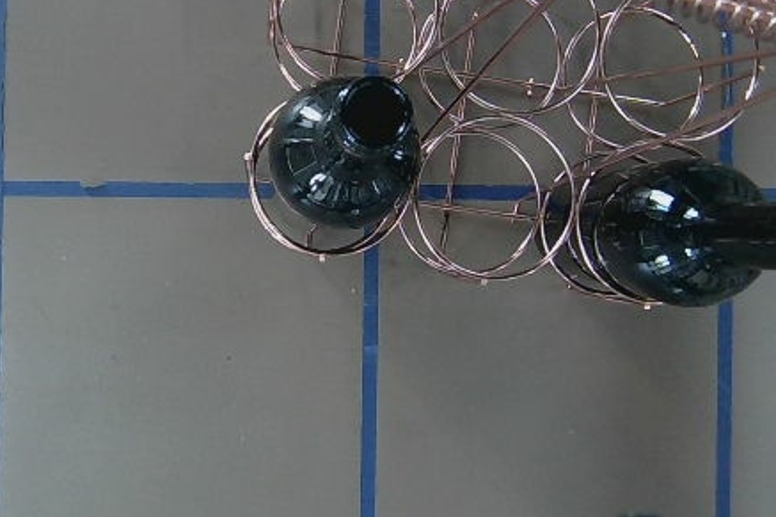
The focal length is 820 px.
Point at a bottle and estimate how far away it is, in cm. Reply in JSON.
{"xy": [347, 137], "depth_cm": 28.6}
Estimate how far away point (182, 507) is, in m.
0.531
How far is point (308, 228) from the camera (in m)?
0.534
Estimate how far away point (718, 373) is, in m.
0.545
